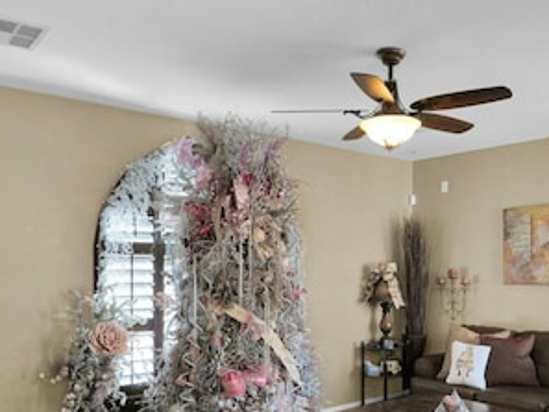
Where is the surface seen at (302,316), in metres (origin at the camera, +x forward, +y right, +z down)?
(3.65, 0.19, 0.74)

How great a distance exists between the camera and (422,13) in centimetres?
274

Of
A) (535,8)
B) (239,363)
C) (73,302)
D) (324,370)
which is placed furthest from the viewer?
(324,370)

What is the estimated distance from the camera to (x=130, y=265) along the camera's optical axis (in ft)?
14.1

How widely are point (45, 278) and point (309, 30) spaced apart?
2.47 metres

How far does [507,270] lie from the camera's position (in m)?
5.28

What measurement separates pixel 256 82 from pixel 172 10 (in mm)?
1063

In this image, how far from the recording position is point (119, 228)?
14.0 feet

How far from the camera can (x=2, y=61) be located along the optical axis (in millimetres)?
3553

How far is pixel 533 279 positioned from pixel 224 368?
326 cm

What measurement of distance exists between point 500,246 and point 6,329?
4.31 m

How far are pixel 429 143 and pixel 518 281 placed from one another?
1.58 m

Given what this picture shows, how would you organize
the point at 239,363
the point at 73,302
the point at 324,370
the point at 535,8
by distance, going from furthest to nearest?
the point at 324,370, the point at 73,302, the point at 239,363, the point at 535,8

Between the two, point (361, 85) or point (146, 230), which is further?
point (146, 230)

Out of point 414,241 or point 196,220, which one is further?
point 414,241

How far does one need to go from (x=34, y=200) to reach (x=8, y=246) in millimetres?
354

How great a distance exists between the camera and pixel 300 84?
12.5 ft

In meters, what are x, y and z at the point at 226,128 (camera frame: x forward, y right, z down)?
(3.54, -0.28, -0.46)

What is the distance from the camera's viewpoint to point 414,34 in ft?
9.76

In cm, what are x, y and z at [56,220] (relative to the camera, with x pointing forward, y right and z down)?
(408, -151, 12)

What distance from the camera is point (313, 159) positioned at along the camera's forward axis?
5538mm

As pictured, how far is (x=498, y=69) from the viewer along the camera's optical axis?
11.4 ft

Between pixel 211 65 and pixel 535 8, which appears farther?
pixel 211 65
